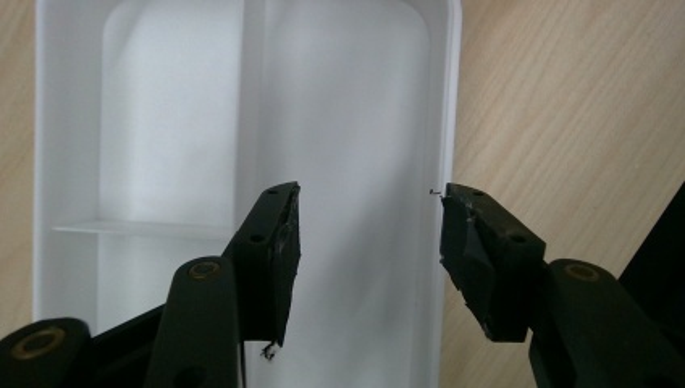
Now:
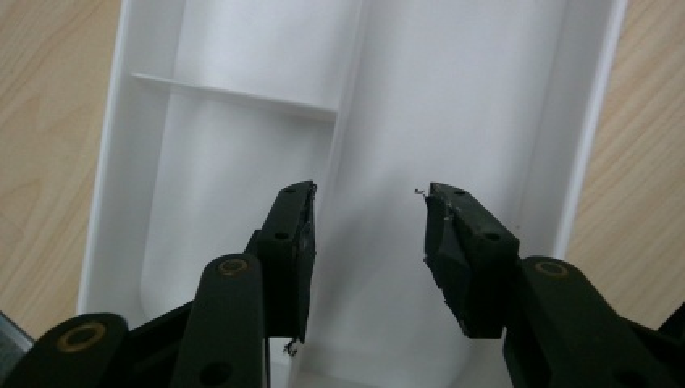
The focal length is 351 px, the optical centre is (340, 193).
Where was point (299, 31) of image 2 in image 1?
[203, 156]
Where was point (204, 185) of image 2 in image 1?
[141, 301]
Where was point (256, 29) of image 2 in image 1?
[165, 159]
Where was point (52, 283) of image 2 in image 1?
out of view
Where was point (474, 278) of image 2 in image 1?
on the gripper
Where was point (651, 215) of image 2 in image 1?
hidden
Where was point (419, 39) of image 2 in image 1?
[307, 150]
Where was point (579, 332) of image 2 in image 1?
on the gripper
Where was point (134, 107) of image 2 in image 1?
[63, 251]
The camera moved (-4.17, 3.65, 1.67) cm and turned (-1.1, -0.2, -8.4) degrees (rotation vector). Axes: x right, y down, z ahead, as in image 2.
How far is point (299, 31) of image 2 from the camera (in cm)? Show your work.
Same point in image 1: (203, 156)
Lens distortion: small
Without the rotation = (203, 156) rotated by (1.1, 0.2, 8.4) degrees = (211, 130)
Shift in y = 130 - 31 = 99 px
Pixels from centre = 130 - 193 = -63 px
Depth = (focal length * move down - pixels from centre * move ahead) / shift = (351 * 3.65 - (-63) * 1.67) / 99 = (1281.15 - (-105.21)) / 99 = 1386.36 / 99 = 14.0 cm
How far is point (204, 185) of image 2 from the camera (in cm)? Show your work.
Same point in image 1: (141, 301)
Lens distortion: small
Without the rotation = (141, 301) rotated by (1.1, 0.2, 8.4) degrees = (131, 264)
Shift in y = 264 - 185 = 79 px
Pixels from centre = 264 - 193 = 71 px
Depth = (focal length * move down - pixels from centre * move ahead) / shift = (351 * 3.65 - 71 * 1.67) / 79 = (1281.15 - 118.57) / 79 = 1162.58 / 79 = 14.7 cm
